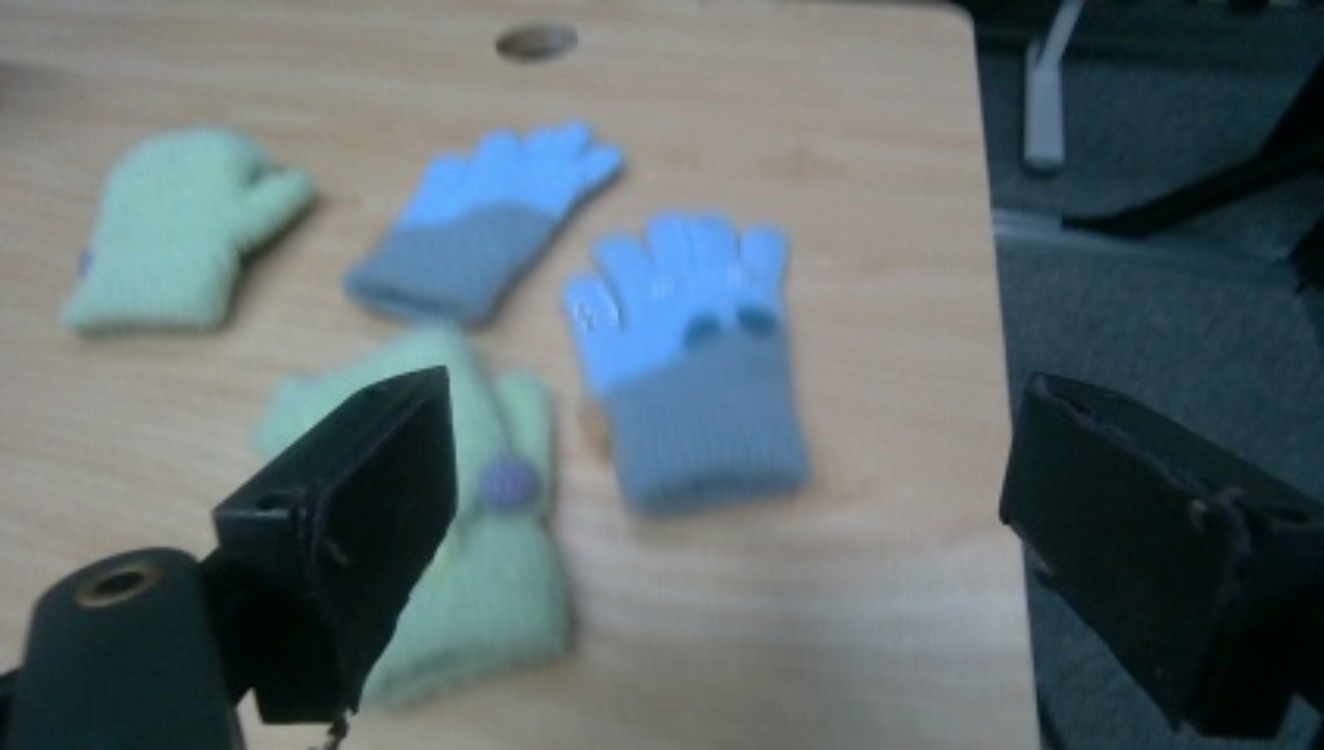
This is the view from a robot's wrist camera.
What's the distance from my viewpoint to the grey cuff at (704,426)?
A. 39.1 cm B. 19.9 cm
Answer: B.
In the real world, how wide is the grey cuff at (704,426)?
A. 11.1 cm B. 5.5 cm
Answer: B.
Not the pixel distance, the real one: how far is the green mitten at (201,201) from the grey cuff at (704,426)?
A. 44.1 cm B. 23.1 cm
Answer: B.
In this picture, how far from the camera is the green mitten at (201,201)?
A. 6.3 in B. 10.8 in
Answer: B.
